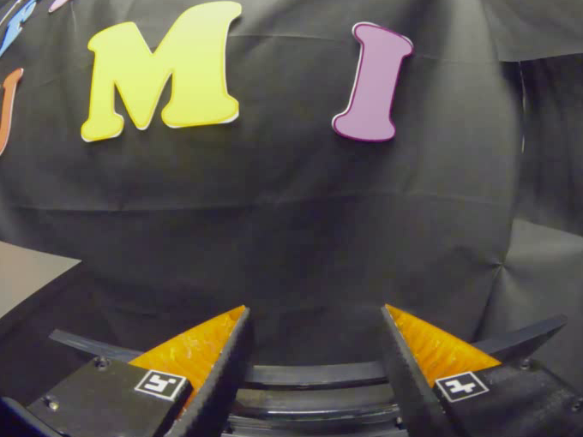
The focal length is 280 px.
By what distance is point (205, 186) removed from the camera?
1.700ft

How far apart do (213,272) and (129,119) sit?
0.41m

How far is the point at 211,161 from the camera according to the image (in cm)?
50.0

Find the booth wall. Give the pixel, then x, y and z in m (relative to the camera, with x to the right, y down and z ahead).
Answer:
(297, 220), at (0.011, 0.005, 0.565)

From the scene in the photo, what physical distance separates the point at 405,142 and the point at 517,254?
0.38 meters

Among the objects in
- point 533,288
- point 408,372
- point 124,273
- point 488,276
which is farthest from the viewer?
point 124,273

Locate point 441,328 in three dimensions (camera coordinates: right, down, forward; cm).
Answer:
(37.4, 33.3, 57.8)

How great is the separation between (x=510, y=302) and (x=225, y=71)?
2.654ft

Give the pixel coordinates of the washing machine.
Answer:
(314, 401)

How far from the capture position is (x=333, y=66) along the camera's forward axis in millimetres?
443

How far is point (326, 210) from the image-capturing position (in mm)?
562

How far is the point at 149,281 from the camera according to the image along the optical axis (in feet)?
1.94

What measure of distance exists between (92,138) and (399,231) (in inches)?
28.46

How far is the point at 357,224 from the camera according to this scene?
58.0 cm

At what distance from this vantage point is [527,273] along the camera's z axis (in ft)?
1.34

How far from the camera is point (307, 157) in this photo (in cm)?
51.5

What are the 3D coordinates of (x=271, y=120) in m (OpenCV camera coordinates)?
(-0.041, -0.206, 0.479)

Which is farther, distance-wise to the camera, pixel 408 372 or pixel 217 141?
pixel 217 141

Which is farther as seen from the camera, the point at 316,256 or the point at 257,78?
the point at 316,256
